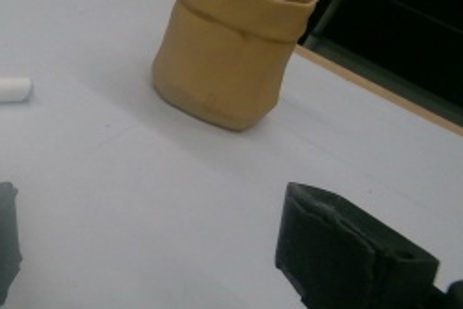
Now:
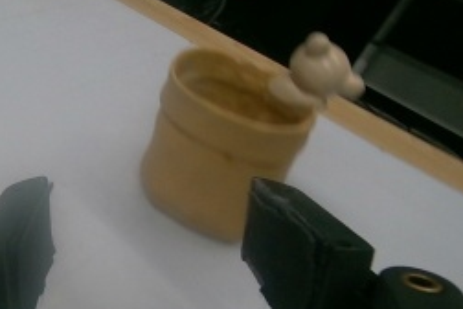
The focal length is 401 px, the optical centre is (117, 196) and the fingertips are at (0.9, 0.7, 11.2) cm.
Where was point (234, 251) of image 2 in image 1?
[247, 141]
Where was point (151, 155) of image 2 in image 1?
[166, 48]
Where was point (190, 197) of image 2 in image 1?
[205, 81]
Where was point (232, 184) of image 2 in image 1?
[246, 61]
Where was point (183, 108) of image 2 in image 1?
out of view
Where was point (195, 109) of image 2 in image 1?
out of view
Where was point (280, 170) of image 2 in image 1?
[286, 49]
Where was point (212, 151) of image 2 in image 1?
[229, 30]
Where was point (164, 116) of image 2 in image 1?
[182, 6]
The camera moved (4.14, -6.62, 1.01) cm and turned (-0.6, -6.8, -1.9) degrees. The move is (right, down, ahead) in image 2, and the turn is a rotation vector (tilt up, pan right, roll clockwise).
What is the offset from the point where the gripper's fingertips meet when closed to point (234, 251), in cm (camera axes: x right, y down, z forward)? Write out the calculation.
Match in image 1: (247, 141)
Lens distortion: small
With the camera's turn undone = (247, 141) rotated by (0.6, 6.8, 1.9) degrees = (304, 139)
Shift in y = 139 - 251 = -112 px
Pixels from centre = 139 - 196 = -57 px
Depth = (focal length * move down - pixels from centre * move ahead) / shift = (401 * (-6.62) - (-57) * 1.01) / (-112) = (-2654.62 - (-57.57)) / (-112) = -2597.05 / (-112) = 23.2 cm
Right of the camera = (x - centre x) * depth / focal length = (234 - 117) * 23.2 / 401 = 6.8 cm
Down from the camera = (y - centre y) * depth / focal length = (251 - 196) * 23.2 / 401 = 3.2 cm
From the fingertips = (right, down, depth) - fingertips = (6.8, 3.2, 23.2) - (0.9, 0.7, 11.2) = (5.9, 2.5, 12.0) cm
If I closed now, would that point be between the fingertips? no
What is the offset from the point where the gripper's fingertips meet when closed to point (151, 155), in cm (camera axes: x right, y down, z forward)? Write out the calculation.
Match in image 1: (166, 48)
Lens distortion: small
With the camera's turn undone = (166, 48) rotated by (0.6, 6.8, 1.9) degrees = (221, 42)
Shift in y = 42 - 155 = -113 px
Pixels from centre = 42 - 196 = -154 px
Depth = (focal length * move down - pixels from centre * move ahead) / shift = (401 * (-6.62) - (-154) * 1.01) / (-113) = (-2654.62 - (-155.54)) / (-113) = -2499.08 / (-113) = 22.1 cm
Right of the camera = (x - centre x) * depth / focal length = (151 - 117) * 22.1 / 401 = 1.9 cm
Down from the camera = (y - centre y) * depth / focal length = (155 - 196) * 22.1 / 401 = -2.3 cm
From the fingertips = (right, down, depth) - fingertips = (1.9, -2.3, 22.1) - (0.9, 0.7, 11.2) = (1.0, -3.0, 10.9) cm
If I closed now, would that point be between the fingertips? no
